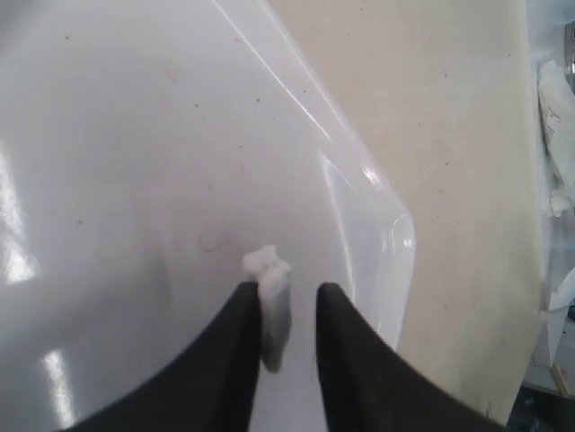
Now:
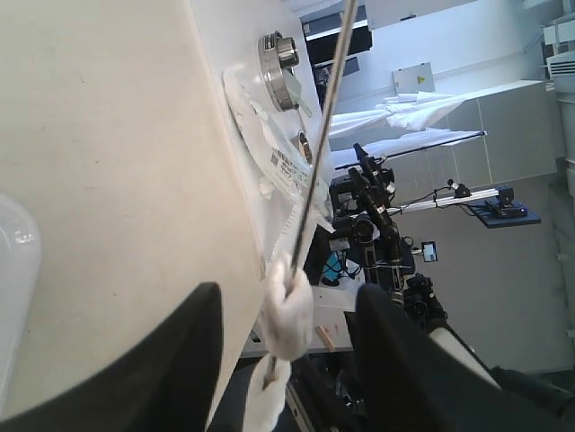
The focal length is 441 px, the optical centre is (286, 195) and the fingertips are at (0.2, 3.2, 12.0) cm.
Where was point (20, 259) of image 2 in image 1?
[400, 263]
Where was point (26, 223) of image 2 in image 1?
[410, 230]
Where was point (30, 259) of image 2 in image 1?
[407, 263]
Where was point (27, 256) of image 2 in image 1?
[405, 260]
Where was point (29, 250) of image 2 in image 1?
[407, 255]
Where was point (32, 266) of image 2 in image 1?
[408, 269]
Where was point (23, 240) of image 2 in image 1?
[406, 243]
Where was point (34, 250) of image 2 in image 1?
[410, 255]
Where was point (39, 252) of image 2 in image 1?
[413, 257]
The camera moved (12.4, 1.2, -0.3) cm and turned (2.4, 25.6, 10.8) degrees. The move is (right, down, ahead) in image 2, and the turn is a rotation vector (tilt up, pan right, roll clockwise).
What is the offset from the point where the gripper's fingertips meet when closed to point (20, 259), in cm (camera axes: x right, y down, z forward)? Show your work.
In image 1: (400, 263)
Lens distortion: small
Corrected for the turn = (400, 263) rotated by (-2.4, -25.6, -10.8) degrees = (213, 277)
Disparity in x = 213 − 20 = 193 px
Pixels from centre = 213 − 286 = -73 px
Depth = (focal length × move right − pixels from centre × move ahead) ÷ disparity = (441 × 12.4 − (-73) × (-0.3)) ÷ 193 = (5468.4 − 21.9) ÷ 193 = 5446.5 ÷ 193 = 28.2 cm
Right of the camera ≈ -16.8 cm
Down from the camera ≈ 4.0 cm
From the fingertips = (right, down, depth) − fingertips = (-16.8, 4.0, 28.2) − (0.2, 3.2, 12.0) = (-17.0, 0.8, 16.2) cm
Would closing now pinch that exact spot? no
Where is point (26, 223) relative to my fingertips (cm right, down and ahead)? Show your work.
In image 1: (410, 230)
Lens distortion: small
Corrected for the turn = (410, 230) rotated by (-2.4, -25.6, -10.8) degrees = (216, 243)
Disparity in x = 216 − 26 = 190 px
Pixels from centre = 216 − 286 = -70 px
Depth = (focal length × move right − pixels from centre × move ahead) ÷ disparity = (441 × 12.4 − (-70) × (-0.3)) ÷ 190 = (5468.4 − 21) ÷ 190 = 5447.4 ÷ 190 = 28.7 cm
Right of the camera ≈ -16.7 cm
Down from the camera ≈ 1.8 cm
From the fingertips = (right, down, depth) − fingertips = (-16.7, 1.8, 28.7) − (0.2, 3.2, 12.0) = (-16.9, -1.4, 16.7) cm
Would closing now pinch that exact spot? no
